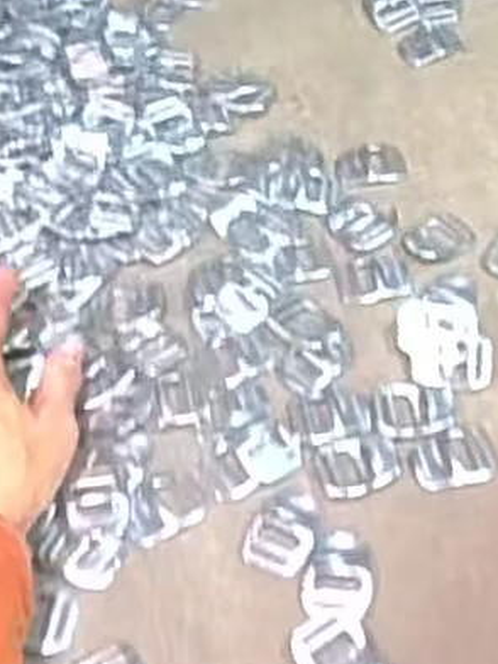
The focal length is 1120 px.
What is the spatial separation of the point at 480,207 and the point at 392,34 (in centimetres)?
16.5

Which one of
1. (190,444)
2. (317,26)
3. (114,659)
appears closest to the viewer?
(114,659)

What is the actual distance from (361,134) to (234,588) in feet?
0.975

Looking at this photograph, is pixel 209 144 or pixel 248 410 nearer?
pixel 248 410

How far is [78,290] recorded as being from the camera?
600mm

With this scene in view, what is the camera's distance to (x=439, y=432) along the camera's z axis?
52.9 centimetres

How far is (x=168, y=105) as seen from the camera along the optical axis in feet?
2.228

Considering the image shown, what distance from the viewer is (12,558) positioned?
0.426 m

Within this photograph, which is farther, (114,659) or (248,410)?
(248,410)

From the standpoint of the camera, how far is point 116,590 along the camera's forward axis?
49.3cm

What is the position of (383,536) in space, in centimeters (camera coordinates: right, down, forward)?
(6.0, 9.1, 49.6)

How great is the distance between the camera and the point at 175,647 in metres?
0.474

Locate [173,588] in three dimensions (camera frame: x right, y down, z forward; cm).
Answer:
(-3.3, 11.2, 49.2)

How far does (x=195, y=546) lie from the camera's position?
504 millimetres

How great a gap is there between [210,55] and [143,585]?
0.368 m

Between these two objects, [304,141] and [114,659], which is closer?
[114,659]

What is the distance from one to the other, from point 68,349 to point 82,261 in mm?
82

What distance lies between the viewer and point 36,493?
471 millimetres

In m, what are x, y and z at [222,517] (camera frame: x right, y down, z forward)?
(-0.012, 0.084, 0.511)

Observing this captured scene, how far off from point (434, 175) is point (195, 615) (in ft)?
0.961

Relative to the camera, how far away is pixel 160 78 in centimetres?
69.8

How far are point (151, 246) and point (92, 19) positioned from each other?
20.8cm

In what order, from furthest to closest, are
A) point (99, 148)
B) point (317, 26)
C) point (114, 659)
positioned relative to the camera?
point (317, 26) > point (99, 148) > point (114, 659)
